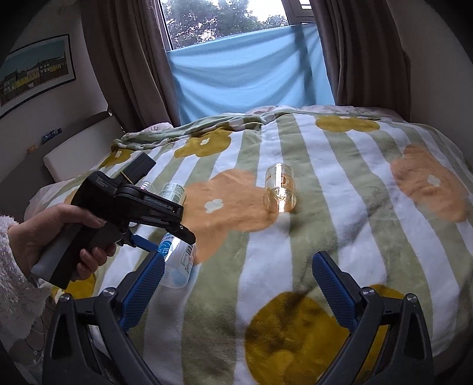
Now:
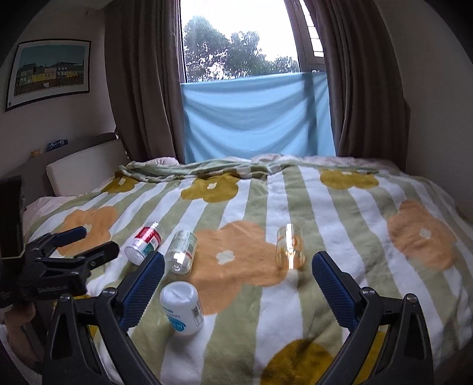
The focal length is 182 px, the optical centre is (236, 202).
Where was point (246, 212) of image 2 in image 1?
[238, 161]
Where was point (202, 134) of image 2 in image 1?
[195, 96]
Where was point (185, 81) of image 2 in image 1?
[171, 49]
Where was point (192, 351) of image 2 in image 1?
[174, 307]
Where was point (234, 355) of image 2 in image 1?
[215, 310]
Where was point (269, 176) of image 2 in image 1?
[263, 126]
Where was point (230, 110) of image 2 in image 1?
[220, 68]
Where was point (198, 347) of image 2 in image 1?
[179, 302]
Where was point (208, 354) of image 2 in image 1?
[188, 308]
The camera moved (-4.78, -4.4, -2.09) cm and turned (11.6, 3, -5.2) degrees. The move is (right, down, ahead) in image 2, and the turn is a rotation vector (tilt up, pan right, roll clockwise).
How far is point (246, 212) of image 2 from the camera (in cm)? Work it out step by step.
Same point in image 1: (238, 161)
Lens distortion: small
Without the rotation = (238, 161) rotated by (-11.6, -3, 5.2) degrees = (230, 198)
Shift in x = 230 − 246 = -16 px
Pixels from centre = 230 − 236 = -6 px
Depth = (focal length × move right − pixels from centre × move ahead) ÷ shift = (182 × (-4.78) − (-6) × (-2.09)) ÷ (-16) = (-869.96 − 12.54) ÷ (-16) = -882.5 ÷ (-16) = 55.2 cm
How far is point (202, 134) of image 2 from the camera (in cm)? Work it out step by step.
Same point in image 1: (195, 96)
Lens distortion: too large to triangulate
Depth ≈ 125.0 cm
